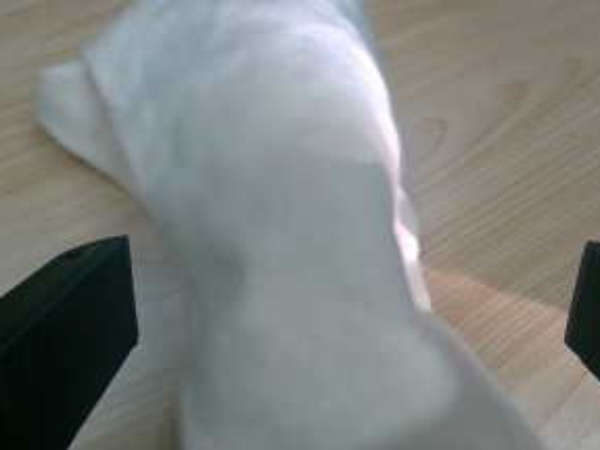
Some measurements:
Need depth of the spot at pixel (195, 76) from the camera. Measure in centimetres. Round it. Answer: About 12 centimetres.
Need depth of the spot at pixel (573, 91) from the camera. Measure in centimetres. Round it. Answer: About 20 centimetres.
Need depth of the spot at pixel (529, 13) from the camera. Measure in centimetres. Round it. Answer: About 22 centimetres.
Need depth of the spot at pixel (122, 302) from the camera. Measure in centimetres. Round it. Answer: About 9 centimetres.
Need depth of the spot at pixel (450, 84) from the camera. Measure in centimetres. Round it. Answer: About 19 centimetres.
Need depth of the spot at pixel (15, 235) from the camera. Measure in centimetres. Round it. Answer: About 14 centimetres.
